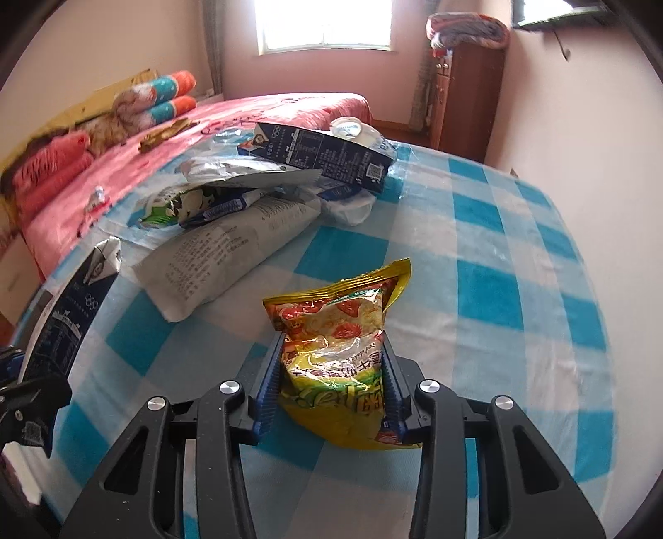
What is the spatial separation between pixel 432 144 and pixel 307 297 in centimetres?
196.7

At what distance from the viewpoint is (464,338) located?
141 mm

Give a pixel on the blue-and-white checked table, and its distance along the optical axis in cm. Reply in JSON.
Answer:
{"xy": [497, 269], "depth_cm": 17.9}

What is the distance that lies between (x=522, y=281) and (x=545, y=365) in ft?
0.25

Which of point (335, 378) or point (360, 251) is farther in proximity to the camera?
point (360, 251)

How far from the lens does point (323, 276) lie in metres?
0.17

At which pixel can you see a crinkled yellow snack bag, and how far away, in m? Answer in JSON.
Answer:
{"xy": [335, 331], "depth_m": 0.110}

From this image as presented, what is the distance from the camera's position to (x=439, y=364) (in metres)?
0.13

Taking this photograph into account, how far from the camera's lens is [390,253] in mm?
188

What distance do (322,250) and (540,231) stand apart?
0.815 ft

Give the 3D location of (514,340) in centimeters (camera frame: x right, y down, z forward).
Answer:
(12.2, 4.4, 13.7)

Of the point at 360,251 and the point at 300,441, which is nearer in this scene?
the point at 300,441

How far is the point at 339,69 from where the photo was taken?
76.06 inches

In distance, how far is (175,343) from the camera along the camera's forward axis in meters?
0.13

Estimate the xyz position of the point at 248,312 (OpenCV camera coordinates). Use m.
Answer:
(-0.053, 0.023, 0.152)

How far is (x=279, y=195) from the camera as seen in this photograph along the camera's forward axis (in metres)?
0.19

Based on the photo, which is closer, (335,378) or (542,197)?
(335,378)

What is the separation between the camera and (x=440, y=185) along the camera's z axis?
0.865 ft

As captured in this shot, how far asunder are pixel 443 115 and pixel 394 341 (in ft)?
5.04
